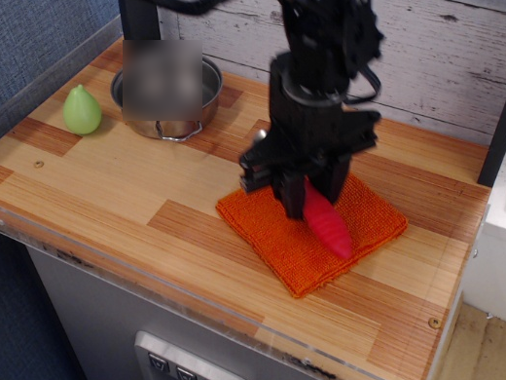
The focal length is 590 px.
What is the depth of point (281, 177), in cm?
38.6
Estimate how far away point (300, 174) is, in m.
0.387
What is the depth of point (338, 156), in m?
0.398
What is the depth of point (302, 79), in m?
0.346
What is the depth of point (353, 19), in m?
0.303
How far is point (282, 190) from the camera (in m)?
0.392
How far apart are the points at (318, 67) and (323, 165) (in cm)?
9.2
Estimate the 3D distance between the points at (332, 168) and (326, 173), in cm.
1.3
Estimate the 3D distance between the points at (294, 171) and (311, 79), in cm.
6.9
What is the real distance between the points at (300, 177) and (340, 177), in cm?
3.6
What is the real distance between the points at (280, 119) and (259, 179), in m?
0.042
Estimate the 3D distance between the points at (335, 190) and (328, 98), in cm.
9.5
